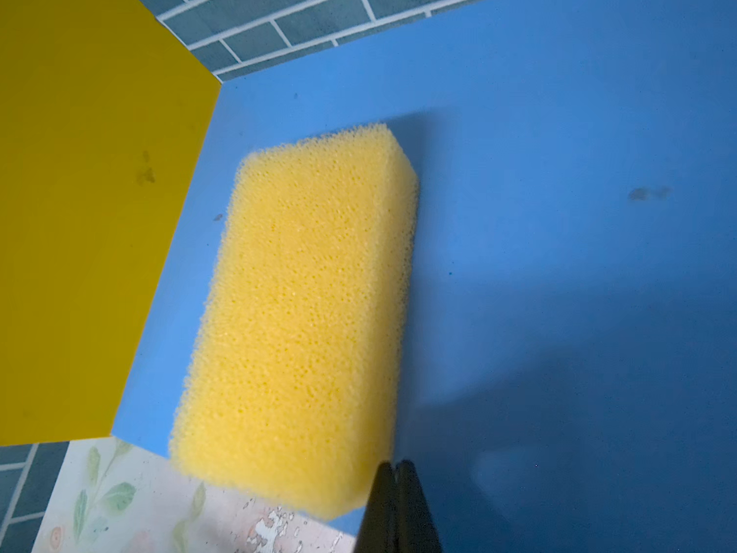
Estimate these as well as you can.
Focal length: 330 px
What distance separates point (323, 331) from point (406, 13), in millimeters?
400 mm.

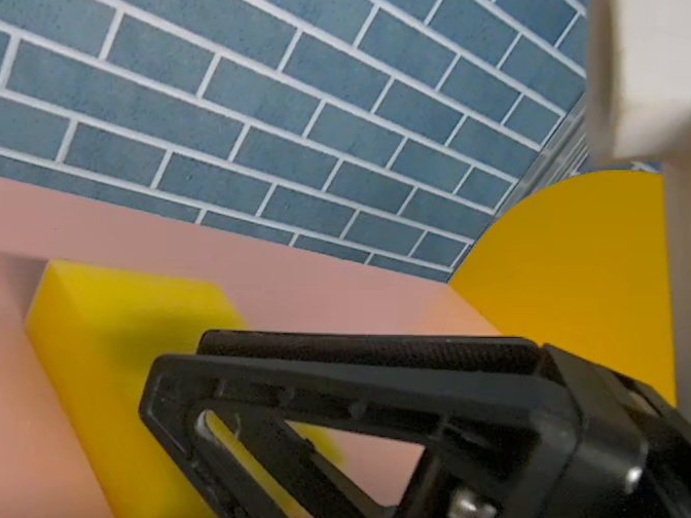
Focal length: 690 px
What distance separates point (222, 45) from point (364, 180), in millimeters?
243 mm.

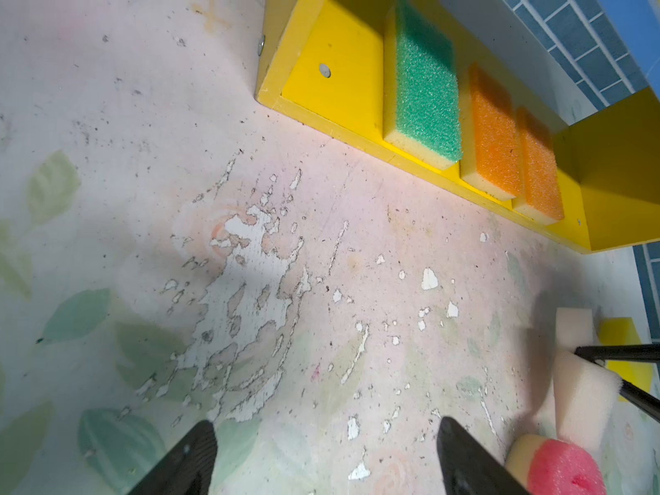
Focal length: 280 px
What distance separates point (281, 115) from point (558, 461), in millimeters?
338 mm.

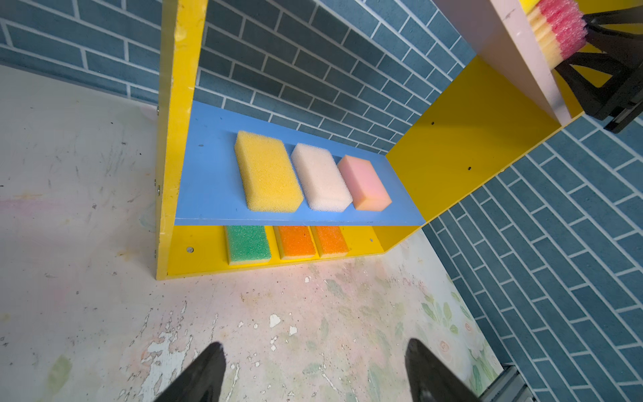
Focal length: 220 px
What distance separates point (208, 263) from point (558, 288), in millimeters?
832 mm.

